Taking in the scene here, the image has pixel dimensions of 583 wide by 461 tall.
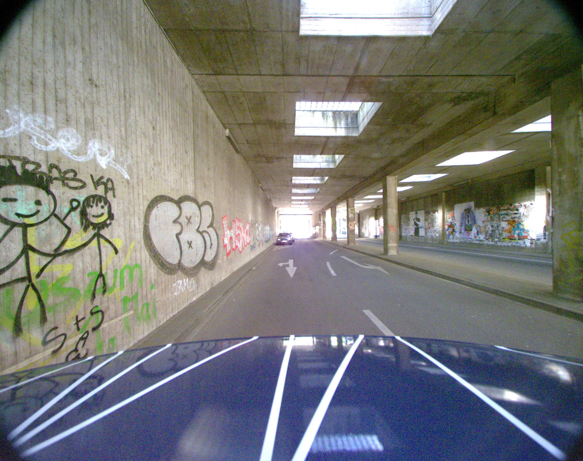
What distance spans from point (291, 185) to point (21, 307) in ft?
46.1

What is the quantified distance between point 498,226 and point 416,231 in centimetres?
861

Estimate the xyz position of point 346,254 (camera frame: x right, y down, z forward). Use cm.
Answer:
(340, 140, 1298)

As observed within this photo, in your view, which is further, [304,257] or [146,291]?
[304,257]

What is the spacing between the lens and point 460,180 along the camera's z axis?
14.7m

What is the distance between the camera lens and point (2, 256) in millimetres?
1505

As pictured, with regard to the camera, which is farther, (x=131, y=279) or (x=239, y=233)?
(x=239, y=233)

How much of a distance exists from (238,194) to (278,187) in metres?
7.25

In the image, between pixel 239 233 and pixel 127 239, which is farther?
pixel 239 233

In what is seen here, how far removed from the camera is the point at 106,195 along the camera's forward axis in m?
2.38

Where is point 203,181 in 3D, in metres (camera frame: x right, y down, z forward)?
(-2.24, -1.29, 5.16)

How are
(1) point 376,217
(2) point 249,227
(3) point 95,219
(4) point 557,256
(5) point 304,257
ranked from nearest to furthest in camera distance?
(3) point 95,219 → (4) point 557,256 → (2) point 249,227 → (5) point 304,257 → (1) point 376,217

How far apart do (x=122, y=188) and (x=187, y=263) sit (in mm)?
1999

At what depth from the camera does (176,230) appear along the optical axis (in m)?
3.83

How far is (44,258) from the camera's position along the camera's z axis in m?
1.78

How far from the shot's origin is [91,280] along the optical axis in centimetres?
220

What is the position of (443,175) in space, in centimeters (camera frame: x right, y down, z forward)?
(940, -359, 1273)

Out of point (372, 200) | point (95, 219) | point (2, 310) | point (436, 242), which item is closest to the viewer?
point (2, 310)

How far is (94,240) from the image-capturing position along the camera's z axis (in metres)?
2.24

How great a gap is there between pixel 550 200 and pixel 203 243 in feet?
23.5

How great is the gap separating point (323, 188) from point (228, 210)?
34.1ft

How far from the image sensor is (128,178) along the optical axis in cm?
273

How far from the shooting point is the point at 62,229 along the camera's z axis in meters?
1.93
